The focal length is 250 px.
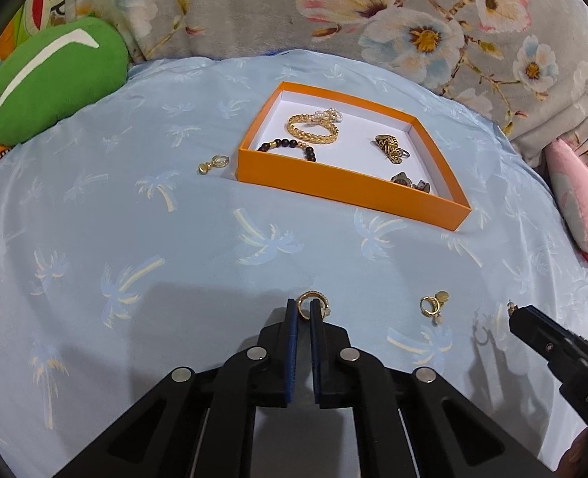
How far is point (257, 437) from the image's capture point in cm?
8.5

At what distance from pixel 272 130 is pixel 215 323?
211 mm

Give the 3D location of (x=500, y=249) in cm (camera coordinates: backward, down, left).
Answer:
(-20.2, 1.1, -22.9)

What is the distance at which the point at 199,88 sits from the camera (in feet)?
0.967

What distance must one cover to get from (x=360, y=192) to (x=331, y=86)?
26.8cm

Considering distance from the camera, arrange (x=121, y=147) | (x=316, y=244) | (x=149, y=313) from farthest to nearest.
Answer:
(x=121, y=147) > (x=316, y=244) > (x=149, y=313)

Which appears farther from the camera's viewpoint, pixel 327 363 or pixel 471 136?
pixel 471 136

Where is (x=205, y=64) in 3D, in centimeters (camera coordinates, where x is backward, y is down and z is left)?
(-34.5, -31.7, 16.4)

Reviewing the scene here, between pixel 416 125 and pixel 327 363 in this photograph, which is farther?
pixel 416 125

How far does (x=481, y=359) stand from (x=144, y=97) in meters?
0.492

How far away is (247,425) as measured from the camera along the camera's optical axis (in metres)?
0.049

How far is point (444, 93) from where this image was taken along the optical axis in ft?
1.393

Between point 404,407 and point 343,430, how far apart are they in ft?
0.164

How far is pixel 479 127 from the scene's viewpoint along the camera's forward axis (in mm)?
388

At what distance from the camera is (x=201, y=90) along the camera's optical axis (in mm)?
293

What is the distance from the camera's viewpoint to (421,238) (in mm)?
186

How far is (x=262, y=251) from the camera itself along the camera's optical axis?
5.99 inches
